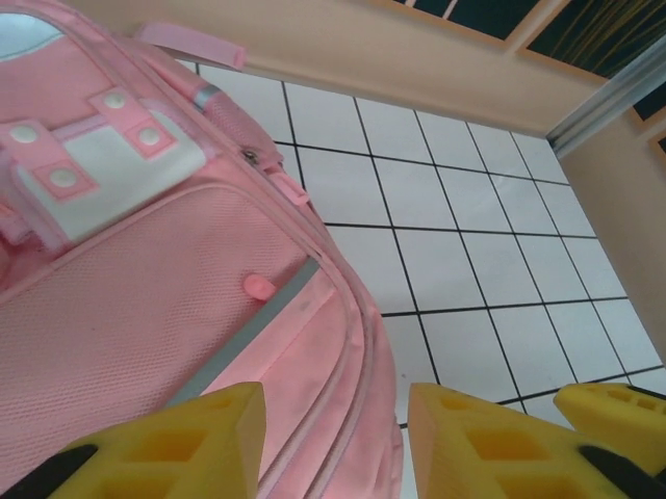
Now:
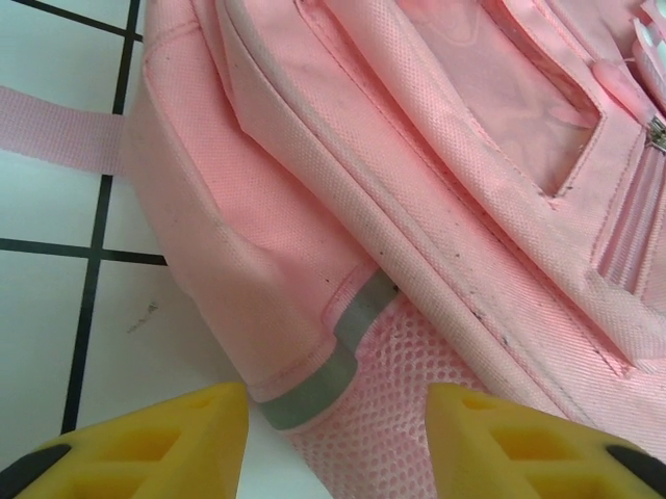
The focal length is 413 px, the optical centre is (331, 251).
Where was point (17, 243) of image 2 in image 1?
out of view
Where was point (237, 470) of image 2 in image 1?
on the gripper
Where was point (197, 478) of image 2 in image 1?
on the gripper
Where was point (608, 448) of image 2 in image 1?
on the gripper
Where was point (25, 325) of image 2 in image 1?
out of view
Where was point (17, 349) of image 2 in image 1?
out of view
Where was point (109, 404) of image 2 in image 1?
out of view
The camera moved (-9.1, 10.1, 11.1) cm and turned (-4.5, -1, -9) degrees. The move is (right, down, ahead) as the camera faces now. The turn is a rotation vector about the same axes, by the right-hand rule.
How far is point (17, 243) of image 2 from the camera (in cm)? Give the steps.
Match in image 1: out of view, so can't triangulate
Depth by eye ≈ 13.2 cm
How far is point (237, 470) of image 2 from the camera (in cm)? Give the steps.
Match in image 1: it moves with the camera, so can't triangulate
Depth by eye ≈ 8.8 cm
